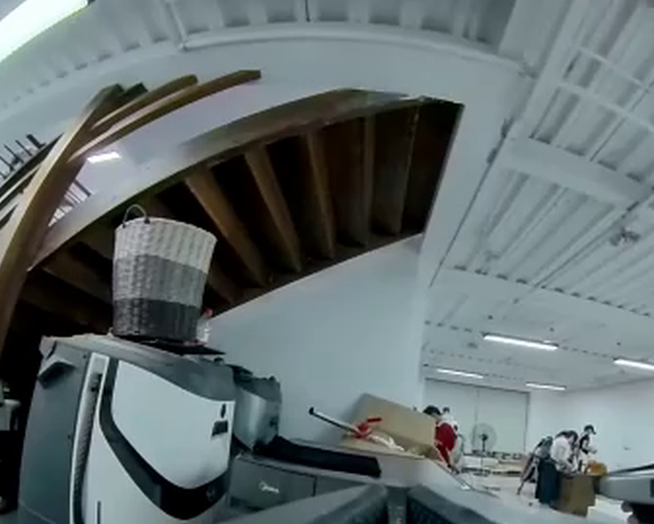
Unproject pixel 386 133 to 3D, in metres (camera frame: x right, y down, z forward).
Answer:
(0.302, -0.724, 1.636)

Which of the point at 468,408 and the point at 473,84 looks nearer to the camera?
the point at 473,84

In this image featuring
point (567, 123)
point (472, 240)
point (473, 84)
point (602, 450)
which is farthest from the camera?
point (602, 450)

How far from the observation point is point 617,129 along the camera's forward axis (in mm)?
1214

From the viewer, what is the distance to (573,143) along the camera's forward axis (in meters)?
1.433

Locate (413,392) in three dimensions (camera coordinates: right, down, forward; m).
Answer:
(0.642, 0.982, 2.010)

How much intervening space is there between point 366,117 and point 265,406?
5.178ft

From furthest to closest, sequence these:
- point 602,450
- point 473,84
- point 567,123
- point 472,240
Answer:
1. point 602,450
2. point 472,240
3. point 567,123
4. point 473,84

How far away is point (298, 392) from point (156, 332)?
1.303 meters

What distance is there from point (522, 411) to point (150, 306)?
21.459ft

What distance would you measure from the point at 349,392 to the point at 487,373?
4038mm

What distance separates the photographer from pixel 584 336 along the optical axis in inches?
135.73

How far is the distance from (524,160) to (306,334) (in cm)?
184.5

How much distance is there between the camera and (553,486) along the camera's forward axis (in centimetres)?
266.4

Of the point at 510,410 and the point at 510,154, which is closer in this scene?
the point at 510,154

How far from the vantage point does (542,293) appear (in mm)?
2888

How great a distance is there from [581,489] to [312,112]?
523.6cm

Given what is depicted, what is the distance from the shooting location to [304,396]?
6.603ft

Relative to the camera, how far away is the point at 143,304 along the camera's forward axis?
101.9 centimetres

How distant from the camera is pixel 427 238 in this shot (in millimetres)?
2320

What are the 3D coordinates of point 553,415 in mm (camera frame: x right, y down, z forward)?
(4813, 3091, 4455)

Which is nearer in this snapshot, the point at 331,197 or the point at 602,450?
the point at 331,197

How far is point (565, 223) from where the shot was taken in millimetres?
1965
